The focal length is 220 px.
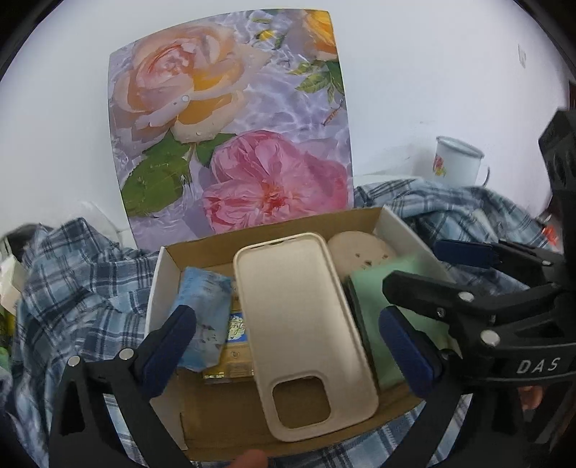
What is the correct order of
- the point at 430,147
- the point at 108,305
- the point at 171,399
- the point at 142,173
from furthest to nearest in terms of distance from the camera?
the point at 430,147 → the point at 142,173 → the point at 108,305 → the point at 171,399

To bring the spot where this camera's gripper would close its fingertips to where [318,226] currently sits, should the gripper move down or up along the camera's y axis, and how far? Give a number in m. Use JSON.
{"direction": "up", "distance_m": 0.051}

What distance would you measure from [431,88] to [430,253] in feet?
1.295

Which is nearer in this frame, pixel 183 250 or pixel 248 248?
pixel 248 248

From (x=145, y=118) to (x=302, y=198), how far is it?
216 millimetres

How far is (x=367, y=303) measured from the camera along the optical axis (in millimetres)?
148

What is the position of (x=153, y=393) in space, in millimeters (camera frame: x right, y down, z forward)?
(-50, 56, 57)

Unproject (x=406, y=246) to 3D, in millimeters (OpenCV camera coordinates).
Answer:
(117, 3, 198)

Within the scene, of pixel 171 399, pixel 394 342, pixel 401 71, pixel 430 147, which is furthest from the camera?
pixel 430 147

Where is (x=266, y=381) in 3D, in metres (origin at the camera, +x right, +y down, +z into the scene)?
(-0.014, 0.091, 0.125)

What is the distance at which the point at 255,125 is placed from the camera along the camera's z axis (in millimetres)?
218

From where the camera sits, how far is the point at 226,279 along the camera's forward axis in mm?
149

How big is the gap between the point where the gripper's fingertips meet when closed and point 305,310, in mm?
25

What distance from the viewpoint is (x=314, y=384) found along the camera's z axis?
13.3cm

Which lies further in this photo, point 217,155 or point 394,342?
point 217,155

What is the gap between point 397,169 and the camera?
0.409 metres

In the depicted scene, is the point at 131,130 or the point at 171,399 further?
the point at 131,130

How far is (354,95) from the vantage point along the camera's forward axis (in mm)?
296

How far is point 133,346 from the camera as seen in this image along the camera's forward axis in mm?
153

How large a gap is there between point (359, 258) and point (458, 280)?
0.116 m

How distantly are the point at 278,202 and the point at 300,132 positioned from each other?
0.086 metres

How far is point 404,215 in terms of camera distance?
0.229 meters

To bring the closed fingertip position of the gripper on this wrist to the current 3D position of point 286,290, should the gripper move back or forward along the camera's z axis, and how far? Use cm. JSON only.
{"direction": "forward", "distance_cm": 2.5}

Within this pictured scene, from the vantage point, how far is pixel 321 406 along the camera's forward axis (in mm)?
121

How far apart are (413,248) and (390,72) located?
1.069 ft

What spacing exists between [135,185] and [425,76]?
1.756ft

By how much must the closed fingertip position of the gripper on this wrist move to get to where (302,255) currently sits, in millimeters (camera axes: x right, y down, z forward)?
(11, -26, 38)
